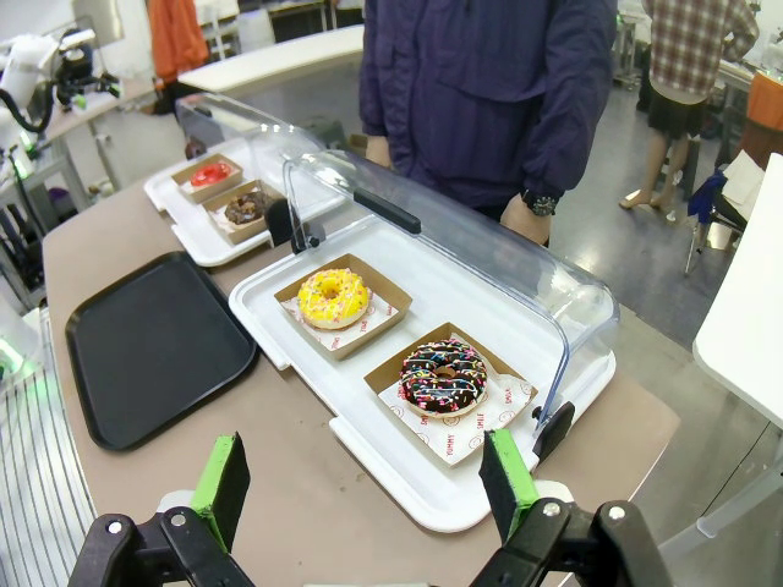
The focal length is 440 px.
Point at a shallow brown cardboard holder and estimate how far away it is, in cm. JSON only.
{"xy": [382, 286], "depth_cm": 59.5}
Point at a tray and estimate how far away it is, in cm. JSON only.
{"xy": [155, 343], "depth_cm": 57.6}
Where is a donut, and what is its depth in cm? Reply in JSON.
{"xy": [444, 373], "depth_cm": 45.9}
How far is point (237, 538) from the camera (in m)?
0.378
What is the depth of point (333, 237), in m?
0.684
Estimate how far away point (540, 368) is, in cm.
50.1
